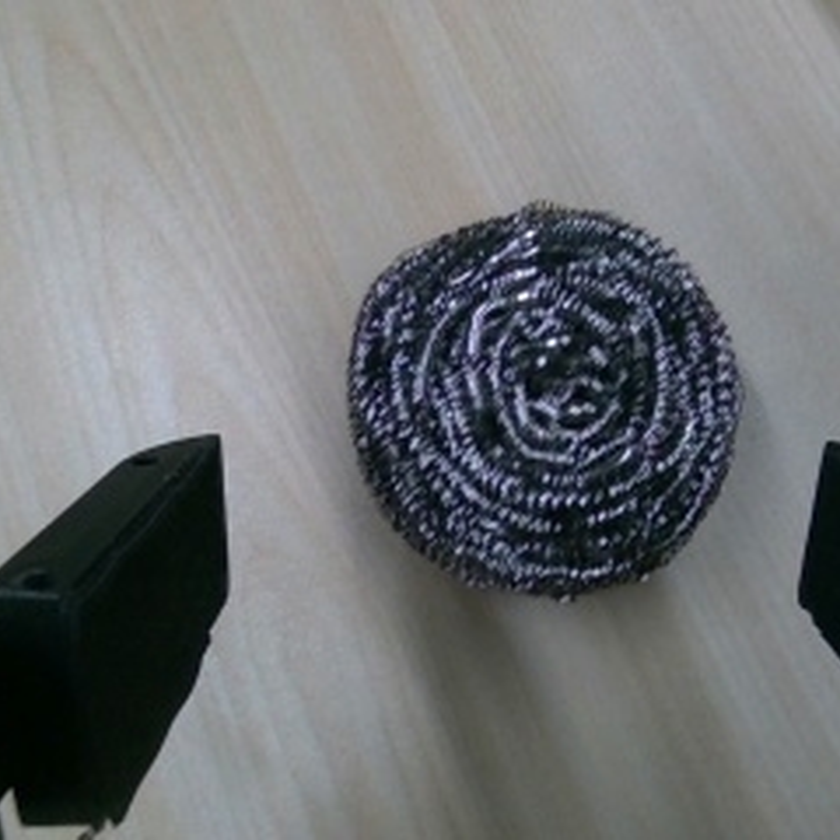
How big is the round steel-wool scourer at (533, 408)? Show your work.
Physical size ≈ 5.8 cm
Edges: (361, 466), (730, 343)
Apparent size = √((730 - 361)² + (466 - 343)²) = 389 px
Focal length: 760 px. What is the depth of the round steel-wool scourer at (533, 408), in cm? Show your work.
Distance from the camera = focal length × physical size / apparent size = 760 × 5.8 / 389 = 11.3 cm
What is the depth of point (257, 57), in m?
0.161
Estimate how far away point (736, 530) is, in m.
0.139
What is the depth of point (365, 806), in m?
0.137
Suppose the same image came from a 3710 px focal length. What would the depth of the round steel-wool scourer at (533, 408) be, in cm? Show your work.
Distance from the camera = focal length × physical size / apparent size = 3710 × 5.8 / 389 = 55.3 cm
